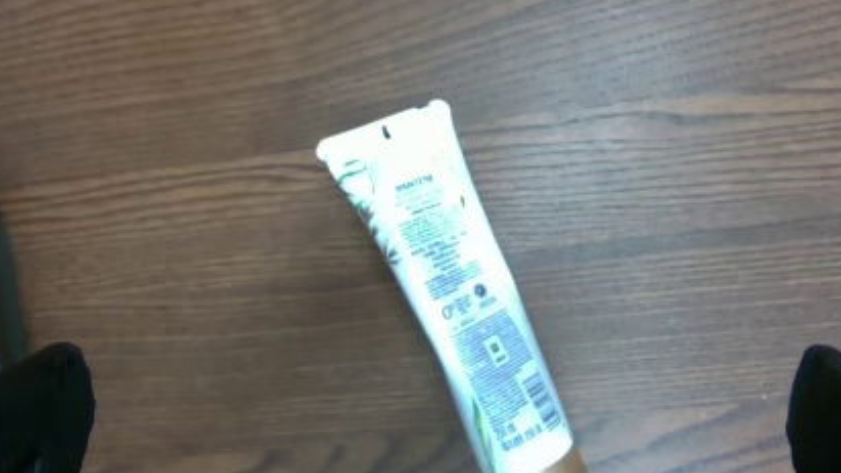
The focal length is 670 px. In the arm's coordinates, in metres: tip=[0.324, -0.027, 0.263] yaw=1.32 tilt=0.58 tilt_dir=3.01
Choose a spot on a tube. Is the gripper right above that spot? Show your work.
Tube: at (393, 162)
Going straight down, the gripper lands at: (467, 271)
Gap right in the picture ≈ -0.038 m
Gap up in the picture ≈ 0.055 m
Picture right, in the arm's axes = (cos(yaw), sin(yaw)) = (cos(1.32), sin(1.32)) = (0.248, 0.969)
Picture up, in the arm's axes = (-sin(yaw), cos(yaw)) = (-0.969, 0.248)
Move = gap right * picture right + gap up * picture up = -0.038 * (0.248, 0.969) + 0.055 * (-0.969, 0.248) = (-0.063, -0.023) m
New position = tip + move = (0.324, -0.027) + (-0.063, -0.023) = (0.261, -0.050) m
Distance to move = sqrt((-0.063)^2 + (-0.023)^2) = 0.067 m
Lined up (within 0.02 m)? 0.067 >= 0.02, so no
